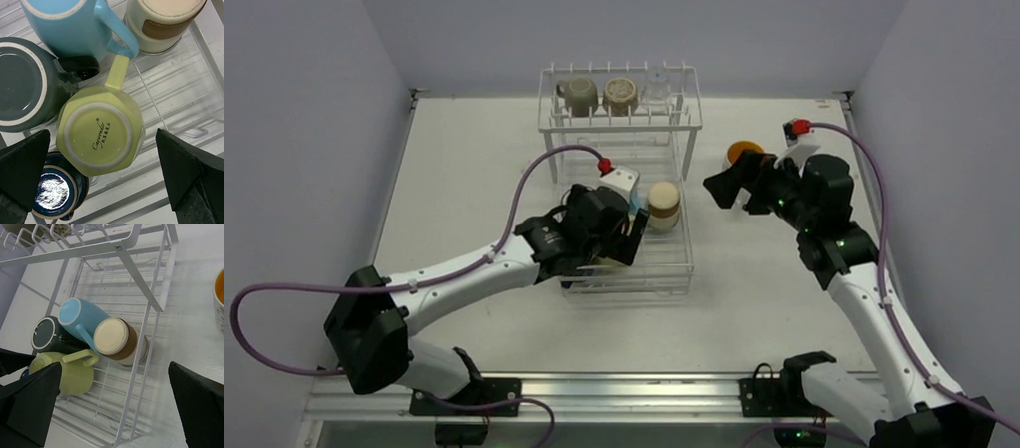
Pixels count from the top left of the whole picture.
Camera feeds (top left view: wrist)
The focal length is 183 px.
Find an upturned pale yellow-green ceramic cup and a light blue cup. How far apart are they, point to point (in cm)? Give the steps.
Upturned pale yellow-green ceramic cup: at (99, 137), depth ≈ 12.9 cm
Light blue cup: at (67, 24), depth ≈ 13.9 cm
Difference in the image plane ≈ 8.9 cm
Depth difference = 13.9 - 12.9 = 1.0 cm
Distance = √(difference in the image plane² + depth difference²) = √(8.9² + 1.0²) = 9.0 cm
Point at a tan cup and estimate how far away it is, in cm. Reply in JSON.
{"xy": [165, 27], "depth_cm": 16.1}
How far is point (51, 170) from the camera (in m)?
0.162
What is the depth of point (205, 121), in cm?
27.9
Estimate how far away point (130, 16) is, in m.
0.182
